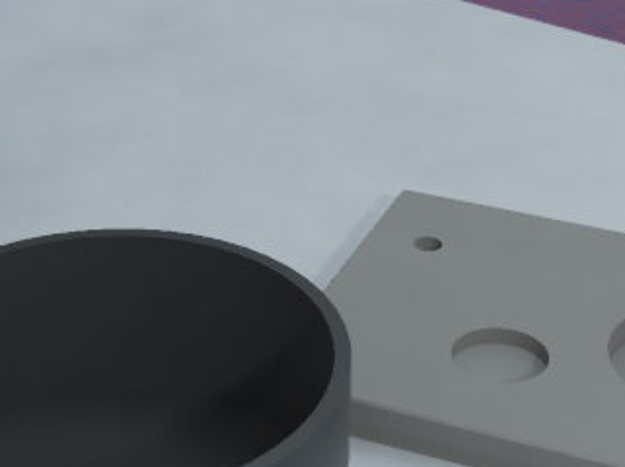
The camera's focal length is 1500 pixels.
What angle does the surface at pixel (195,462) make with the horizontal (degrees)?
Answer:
0
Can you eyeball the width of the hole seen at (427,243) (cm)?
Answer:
0.6
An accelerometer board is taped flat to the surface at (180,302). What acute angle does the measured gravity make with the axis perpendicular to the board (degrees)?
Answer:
90
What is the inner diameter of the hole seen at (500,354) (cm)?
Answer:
1.9
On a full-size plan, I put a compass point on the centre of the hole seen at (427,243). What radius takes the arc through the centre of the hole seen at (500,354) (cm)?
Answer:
4.4
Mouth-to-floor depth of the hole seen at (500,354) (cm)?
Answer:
0.4
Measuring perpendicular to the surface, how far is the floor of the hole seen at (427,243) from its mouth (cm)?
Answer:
0.3
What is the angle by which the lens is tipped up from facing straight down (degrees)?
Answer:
60
